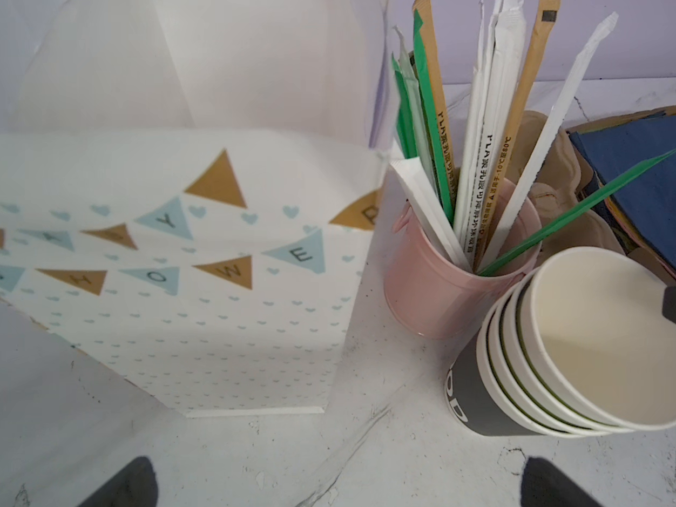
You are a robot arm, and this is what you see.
[INFO] the paper bag seen at (170, 262) distance from fingertips: 70 millimetres
